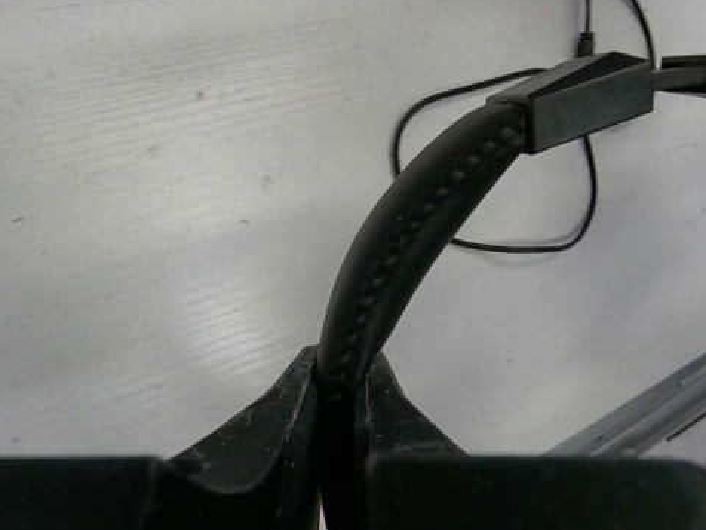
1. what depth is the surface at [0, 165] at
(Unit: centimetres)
Approx. 21.5 centimetres.
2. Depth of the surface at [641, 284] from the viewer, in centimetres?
Approx. 38.9 centimetres.
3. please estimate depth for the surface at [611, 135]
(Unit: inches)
Approx. 14.4 inches.
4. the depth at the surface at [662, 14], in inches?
Approx. 15.0 inches.
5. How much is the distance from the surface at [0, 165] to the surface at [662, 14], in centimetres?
Approx. 39.0 centimetres.
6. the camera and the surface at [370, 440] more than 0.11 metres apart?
No.
